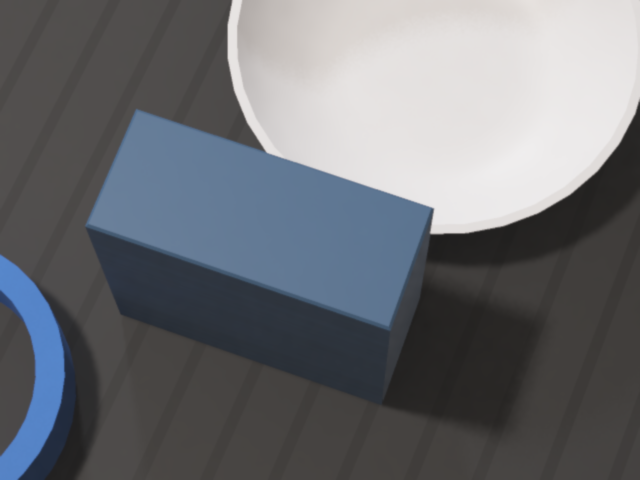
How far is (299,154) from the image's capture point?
533 mm

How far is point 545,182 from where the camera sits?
530 mm

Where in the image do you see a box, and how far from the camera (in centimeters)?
(260, 255), 45.3 centimeters

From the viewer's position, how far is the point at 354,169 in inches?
21.33

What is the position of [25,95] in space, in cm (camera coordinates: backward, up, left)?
(-56.2, 4.9, 10.1)

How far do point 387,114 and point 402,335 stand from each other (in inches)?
3.33

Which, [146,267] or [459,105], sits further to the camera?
[459,105]

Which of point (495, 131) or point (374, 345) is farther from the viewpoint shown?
point (495, 131)

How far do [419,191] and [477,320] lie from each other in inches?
1.82

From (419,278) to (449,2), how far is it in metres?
0.118

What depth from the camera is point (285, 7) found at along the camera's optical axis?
1.828 feet

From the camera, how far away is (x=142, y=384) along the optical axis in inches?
20.73

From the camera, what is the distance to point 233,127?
1.827ft

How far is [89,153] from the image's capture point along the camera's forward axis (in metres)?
0.554

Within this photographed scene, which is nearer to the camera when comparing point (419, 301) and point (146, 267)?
point (146, 267)

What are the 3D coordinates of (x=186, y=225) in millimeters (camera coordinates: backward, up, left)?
(-456, 4, 37)

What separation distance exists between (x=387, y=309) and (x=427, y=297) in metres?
0.090

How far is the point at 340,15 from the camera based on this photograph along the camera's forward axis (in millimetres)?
567
